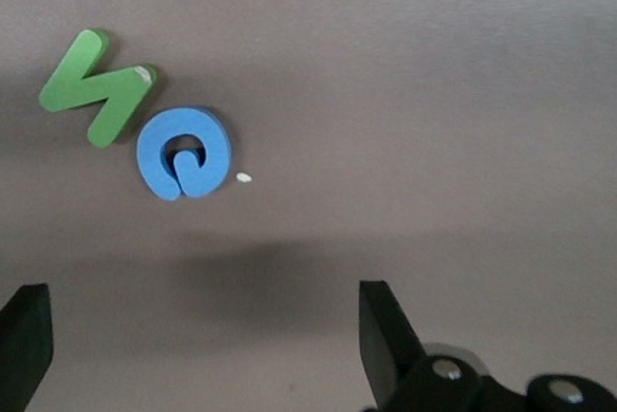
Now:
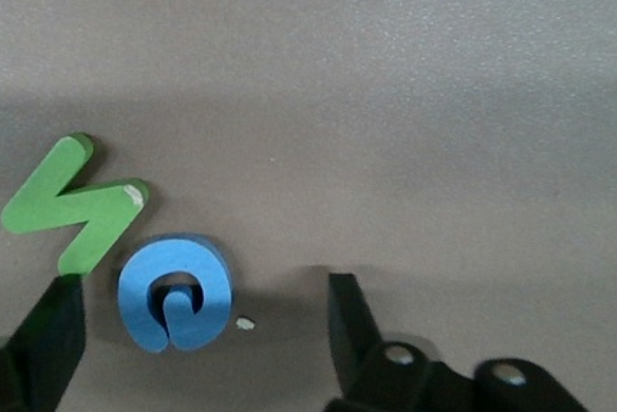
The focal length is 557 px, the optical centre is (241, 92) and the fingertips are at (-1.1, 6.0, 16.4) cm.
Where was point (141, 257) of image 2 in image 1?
[153, 124]
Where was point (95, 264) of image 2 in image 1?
[117, 132]
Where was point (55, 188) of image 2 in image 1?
[80, 73]
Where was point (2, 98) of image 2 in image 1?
[31, 3]
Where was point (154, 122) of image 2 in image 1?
[157, 14]
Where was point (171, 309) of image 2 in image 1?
[180, 165]
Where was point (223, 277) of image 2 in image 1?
[221, 138]
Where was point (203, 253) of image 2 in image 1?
[204, 119]
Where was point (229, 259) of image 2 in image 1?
[227, 124]
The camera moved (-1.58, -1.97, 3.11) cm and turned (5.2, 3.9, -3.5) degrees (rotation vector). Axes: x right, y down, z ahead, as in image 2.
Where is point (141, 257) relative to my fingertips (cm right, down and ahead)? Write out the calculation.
In image 1: (153, 124)
Lens distortion: small
Corrected for the turn = (153, 124) rotated by (-5.2, -3.9, 3.5) degrees = (109, 169)
Shift in y = 169 - 257 = -88 px
Pixels from centre = 169 - 92 = 77 px
Depth = (focal length · move down - pixels from centre · move ahead) / shift = (557 · (-1.97) - 77 · 3.11) / (-88) = (-1097.29 - 239.47) / (-88) = -1336.76 / (-88) = 15.2 cm
Right of the camera = (x - centre x) · depth / focal length = (141 - 241) · 15.2 / 557 = -2.7 cm
Down from the camera = (y - centre y) · depth / focal length = (257 - 92) · 15.2 / 557 = 4.5 cm
From the fingertips = (right, down, depth) - fingertips = (-2.7, 4.5, 15.2) - (-1.1, 6.0, 16.4) = (-1.6, -1.5, -1.2) cm
Would the fingertips close on that exact spot? maybe
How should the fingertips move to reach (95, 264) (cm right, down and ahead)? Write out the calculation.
In image 1: (117, 132)
Lens distortion: small
Corrected for the turn = (117, 132) rotated by (-5.2, -3.9, 3.5) degrees = (71, 175)
Shift in y = 175 - 264 = -89 px
Pixels from centre = 175 - 92 = 83 px
Depth = (focal length · move down - pixels from centre · move ahead) / shift = (557 · (-1.97) - 83 · 3.11) / (-89) = (-1097.29 - 258.13) / (-89) = -1355.42 / (-89) = 15.2 cm
Right of the camera = (x - centre x) · depth / focal length = (95 - 241) · 15.2 / 557 = -4.0 cm
Down from the camera = (y - centre y) · depth / focal length = (264 - 92) · 15.2 / 557 = 4.7 cm
From the fingertips = (right, down, depth) - fingertips = (-4.0, 4.7, 15.2) - (-1.1, 6.0, 16.4) = (-2.9, -1.3, -1.2) cm
Would the fingertips close on that exact spot? maybe
